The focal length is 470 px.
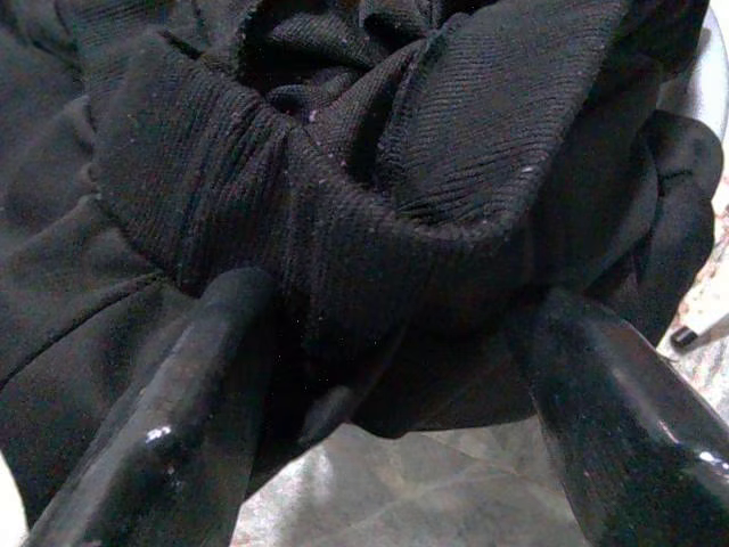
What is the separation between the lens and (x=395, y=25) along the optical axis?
10.7 cm

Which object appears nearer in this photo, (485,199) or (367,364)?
(485,199)

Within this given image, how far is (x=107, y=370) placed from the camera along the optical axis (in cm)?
9.3

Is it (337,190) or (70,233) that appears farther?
(70,233)

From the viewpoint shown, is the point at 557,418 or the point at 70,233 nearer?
the point at 557,418

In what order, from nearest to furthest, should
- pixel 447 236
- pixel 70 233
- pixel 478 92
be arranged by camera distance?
pixel 447 236, pixel 478 92, pixel 70 233

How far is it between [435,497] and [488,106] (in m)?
0.689

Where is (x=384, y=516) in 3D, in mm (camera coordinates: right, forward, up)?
(24, 664, -354)

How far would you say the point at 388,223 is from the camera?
2.57 inches

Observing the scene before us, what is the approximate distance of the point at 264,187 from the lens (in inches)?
3.55

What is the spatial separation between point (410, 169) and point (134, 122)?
0.064m

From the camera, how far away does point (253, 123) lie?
88 millimetres

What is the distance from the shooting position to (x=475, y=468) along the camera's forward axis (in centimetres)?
67.8

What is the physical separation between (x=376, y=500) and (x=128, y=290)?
2.174 feet

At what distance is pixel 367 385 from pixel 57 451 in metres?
0.060

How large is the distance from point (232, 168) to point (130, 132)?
0.032 meters

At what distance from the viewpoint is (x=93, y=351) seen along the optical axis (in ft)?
0.310

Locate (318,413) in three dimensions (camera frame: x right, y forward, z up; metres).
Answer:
(-0.011, 0.097, -0.030)

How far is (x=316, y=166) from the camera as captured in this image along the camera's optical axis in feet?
0.245

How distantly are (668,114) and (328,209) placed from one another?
14.1cm

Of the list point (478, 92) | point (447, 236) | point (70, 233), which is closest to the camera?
point (447, 236)

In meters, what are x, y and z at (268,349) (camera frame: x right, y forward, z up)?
(-0.018, 0.081, -0.014)

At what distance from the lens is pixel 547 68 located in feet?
0.259
